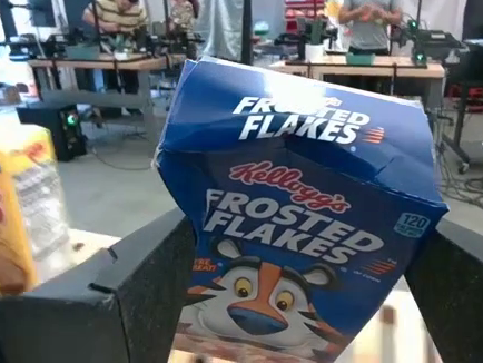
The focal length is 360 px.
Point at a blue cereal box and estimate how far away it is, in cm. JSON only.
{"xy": [296, 156], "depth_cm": 7.9}
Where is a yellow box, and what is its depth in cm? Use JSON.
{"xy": [1, 155], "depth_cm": 22.4}
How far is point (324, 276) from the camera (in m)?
0.097
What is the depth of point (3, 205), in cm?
23.5
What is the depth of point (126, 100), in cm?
322.8
